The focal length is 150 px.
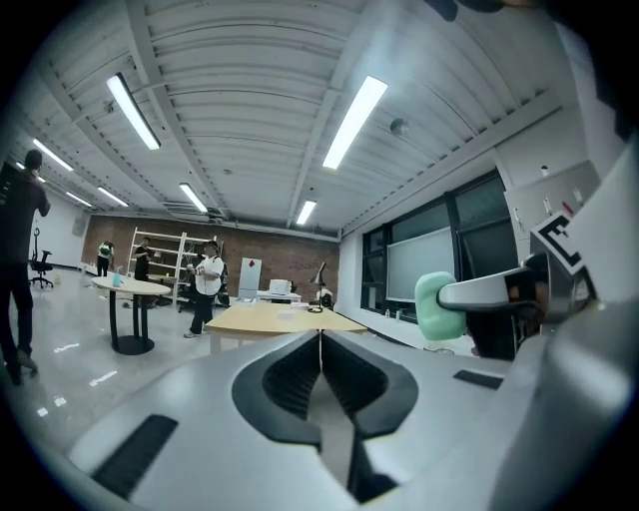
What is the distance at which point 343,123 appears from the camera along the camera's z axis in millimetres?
1208

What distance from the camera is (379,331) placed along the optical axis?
121.81 inches

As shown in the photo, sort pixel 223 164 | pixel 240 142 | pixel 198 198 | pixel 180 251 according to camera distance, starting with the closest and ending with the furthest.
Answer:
pixel 240 142 → pixel 223 164 → pixel 198 198 → pixel 180 251

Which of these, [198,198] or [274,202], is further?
[274,202]

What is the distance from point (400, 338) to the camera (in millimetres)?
2529

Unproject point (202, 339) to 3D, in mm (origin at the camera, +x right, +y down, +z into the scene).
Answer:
(-1882, 1358, 1868)

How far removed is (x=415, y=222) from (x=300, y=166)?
8.388ft

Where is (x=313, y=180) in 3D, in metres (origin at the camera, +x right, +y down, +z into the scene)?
(-0.133, -1.427, 2.695)

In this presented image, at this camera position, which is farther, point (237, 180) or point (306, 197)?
point (306, 197)

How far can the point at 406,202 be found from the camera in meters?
2.624

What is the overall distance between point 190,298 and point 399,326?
4931 millimetres

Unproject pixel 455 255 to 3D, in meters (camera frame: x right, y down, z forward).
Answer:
(2.066, 0.013, 1.850)

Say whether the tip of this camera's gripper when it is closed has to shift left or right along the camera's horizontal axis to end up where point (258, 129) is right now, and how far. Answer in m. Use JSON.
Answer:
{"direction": "left", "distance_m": 0.836}

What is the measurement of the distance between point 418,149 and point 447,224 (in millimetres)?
1364

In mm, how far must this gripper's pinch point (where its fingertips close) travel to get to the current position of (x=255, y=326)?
911

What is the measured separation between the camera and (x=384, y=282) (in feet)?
11.053

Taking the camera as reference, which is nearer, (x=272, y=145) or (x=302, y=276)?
(x=272, y=145)

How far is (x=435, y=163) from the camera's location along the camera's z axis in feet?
5.929

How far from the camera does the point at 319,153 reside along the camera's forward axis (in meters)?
2.028

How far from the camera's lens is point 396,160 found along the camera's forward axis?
6.418ft

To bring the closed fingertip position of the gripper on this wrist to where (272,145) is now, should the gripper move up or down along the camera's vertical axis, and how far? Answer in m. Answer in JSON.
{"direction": "up", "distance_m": 1.671}

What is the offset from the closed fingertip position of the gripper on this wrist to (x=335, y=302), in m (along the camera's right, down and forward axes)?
(0.557, 1.647, 5.100)

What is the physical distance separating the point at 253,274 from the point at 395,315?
3.666 meters

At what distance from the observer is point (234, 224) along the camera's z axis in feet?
13.750

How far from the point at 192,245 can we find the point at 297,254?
339.8 cm

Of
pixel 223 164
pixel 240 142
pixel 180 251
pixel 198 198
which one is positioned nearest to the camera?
pixel 240 142

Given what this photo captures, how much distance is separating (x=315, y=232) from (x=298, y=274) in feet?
5.153
